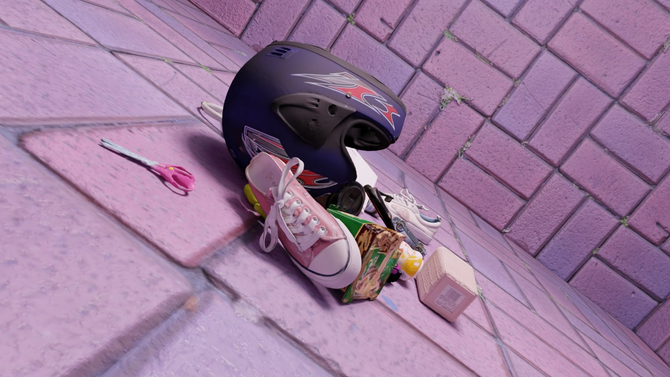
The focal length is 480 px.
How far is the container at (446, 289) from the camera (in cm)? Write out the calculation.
Edge pixels: (424, 262), (474, 300)
Real span parallel to the image plane ≈ 11.9 cm
Apparent span = √((474 − 424)² + (300 − 262)²) = 63 px
Distance from the camera = focal length × real span / apparent span = 480 × 11.9 / 63 = 90.7 cm
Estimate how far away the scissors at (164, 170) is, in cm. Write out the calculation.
Edge pixels: (102, 137), (193, 189)
Real span parallel to the image plane ≈ 14.1 cm
Apparent span = √((193 − 102)² + (189 − 137)²) = 105 px
Distance from the camera = focal length × real span / apparent span = 480 × 14.1 / 105 = 64.5 cm
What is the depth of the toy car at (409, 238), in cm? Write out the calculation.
Edge pixels: (393, 217), (425, 255)
Real span parallel to the image plane ≈ 12.2 cm
Apparent span = √((425 − 393)² + (255 − 217)²) = 50 px
Distance from the camera = focal length × real span / apparent span = 480 × 12.2 / 50 = 117.1 cm
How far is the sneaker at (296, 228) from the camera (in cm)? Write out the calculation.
Edge pixels: (254, 156), (342, 288)
Real span parallel to the image plane ≈ 21.8 cm
Apparent span = √((342 − 254)² + (288 − 156)²) = 159 px
Distance from the camera = focal length × real span / apparent span = 480 × 21.8 / 159 = 65.8 cm
